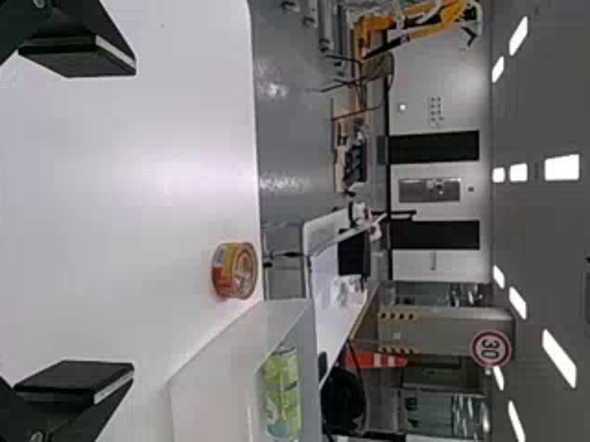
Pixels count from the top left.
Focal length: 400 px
From the camera's point of view, which is nearer: the spot at pixel (314,80) or the bottle at (281,391)?
It looks like the bottle at (281,391) is nearer.
Could you check which is nearer to the camera, the spot at pixel (58,334) or the spot at pixel (122,135)?
I'd say the spot at pixel (58,334).
Depth check: is the spot at pixel (330,341) in front of the spot at pixel (78,105) from the camera's point of view? Write 1 for yes and 0 for no.
0
Work out how far the spot at pixel (26,170) is from the camera's viewpoint.
That's 27.9 cm.
The spot at pixel (166,46) is how far from the camera?
Estimated at 42.4 cm.
how far the spot at pixel (78,105) from the bottle at (281,391)
That's roughly 47.1 cm.
